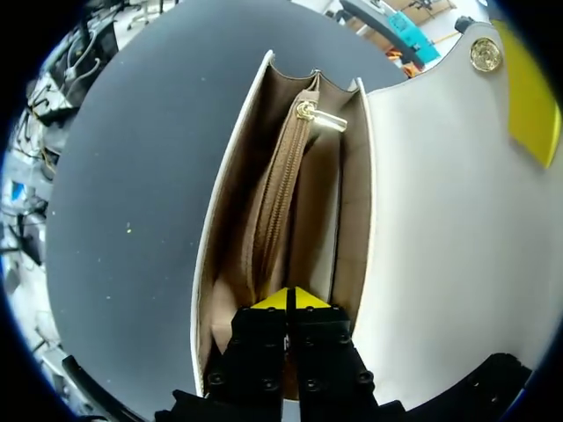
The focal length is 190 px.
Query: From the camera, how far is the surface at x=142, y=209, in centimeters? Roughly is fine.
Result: 14 cm
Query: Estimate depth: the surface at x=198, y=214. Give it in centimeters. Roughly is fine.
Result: 16 cm
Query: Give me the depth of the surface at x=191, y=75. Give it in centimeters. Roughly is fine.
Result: 15 cm
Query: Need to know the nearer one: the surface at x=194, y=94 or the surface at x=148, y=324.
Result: the surface at x=148, y=324
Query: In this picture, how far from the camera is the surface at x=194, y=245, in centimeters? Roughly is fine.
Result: 16 cm
